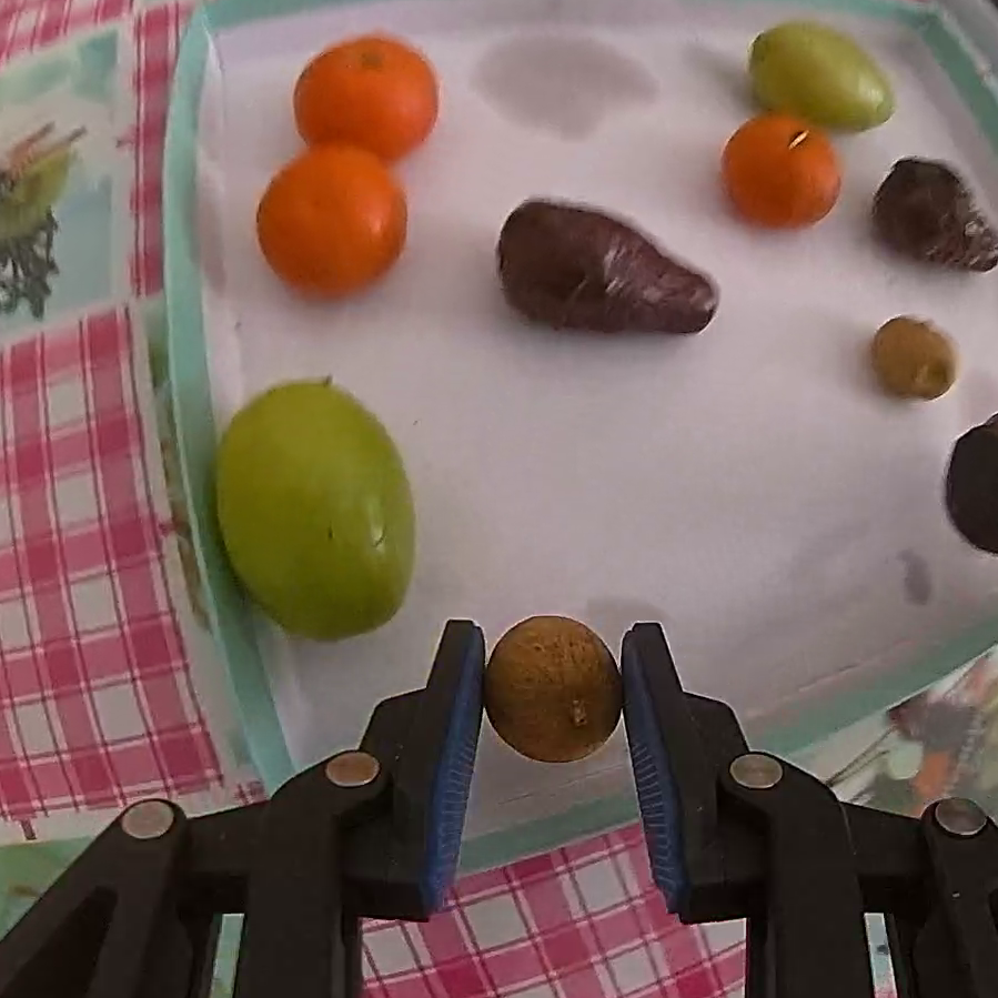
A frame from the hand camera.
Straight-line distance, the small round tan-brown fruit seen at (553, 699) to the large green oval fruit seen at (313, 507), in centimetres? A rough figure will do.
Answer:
5 centimetres
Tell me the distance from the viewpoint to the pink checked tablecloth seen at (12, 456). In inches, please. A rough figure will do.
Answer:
5 inches
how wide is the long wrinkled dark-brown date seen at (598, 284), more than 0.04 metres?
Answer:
no
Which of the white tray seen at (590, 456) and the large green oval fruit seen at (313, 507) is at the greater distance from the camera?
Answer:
the white tray
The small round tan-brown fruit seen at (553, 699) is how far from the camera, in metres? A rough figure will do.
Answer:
0.10 metres
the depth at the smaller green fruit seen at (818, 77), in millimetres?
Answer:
166 millimetres
